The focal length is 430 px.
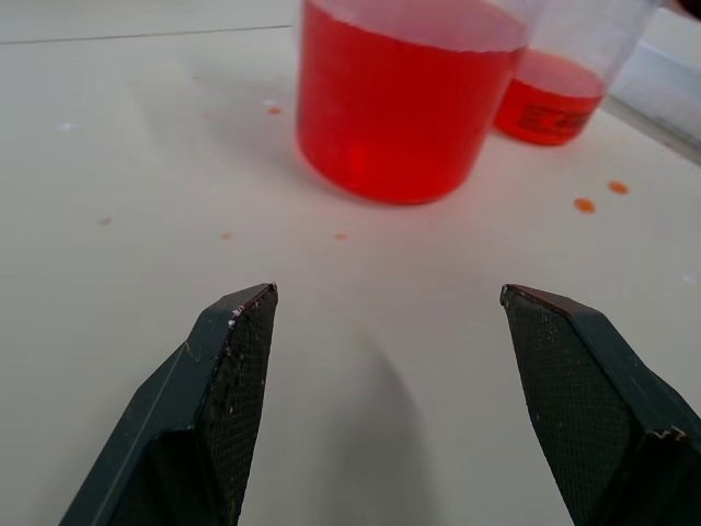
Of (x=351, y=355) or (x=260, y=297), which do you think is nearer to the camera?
(x=260, y=297)

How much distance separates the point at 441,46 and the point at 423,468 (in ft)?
0.401

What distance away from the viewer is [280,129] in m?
0.202

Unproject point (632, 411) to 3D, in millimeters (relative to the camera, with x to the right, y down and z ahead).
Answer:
(40, 21, 59)

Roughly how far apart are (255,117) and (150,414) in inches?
6.75

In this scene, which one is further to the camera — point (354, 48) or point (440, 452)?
point (354, 48)

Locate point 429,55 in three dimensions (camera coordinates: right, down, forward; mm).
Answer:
(25, -66, 135)

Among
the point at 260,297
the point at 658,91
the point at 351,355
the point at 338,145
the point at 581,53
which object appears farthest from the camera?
the point at 658,91

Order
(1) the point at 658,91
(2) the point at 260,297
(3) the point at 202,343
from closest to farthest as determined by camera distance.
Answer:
(3) the point at 202,343
(2) the point at 260,297
(1) the point at 658,91

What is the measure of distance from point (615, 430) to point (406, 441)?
5.6 centimetres

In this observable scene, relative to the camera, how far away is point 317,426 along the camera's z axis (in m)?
0.106

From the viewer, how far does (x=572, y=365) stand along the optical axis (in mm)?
73

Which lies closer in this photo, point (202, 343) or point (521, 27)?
point (202, 343)

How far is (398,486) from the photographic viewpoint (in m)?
0.100

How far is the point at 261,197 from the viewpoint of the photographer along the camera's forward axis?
0.549 ft

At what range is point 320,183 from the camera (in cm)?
18.0

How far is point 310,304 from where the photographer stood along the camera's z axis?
0.435ft

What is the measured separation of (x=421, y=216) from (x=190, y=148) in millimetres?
100

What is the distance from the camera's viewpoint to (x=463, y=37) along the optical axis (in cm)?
13.6

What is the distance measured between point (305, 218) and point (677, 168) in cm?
22.4

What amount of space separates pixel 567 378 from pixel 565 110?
0.623ft

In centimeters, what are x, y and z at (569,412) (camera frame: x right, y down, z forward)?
(3.7, 2.5, 7.3)

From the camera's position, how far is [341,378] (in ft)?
0.385
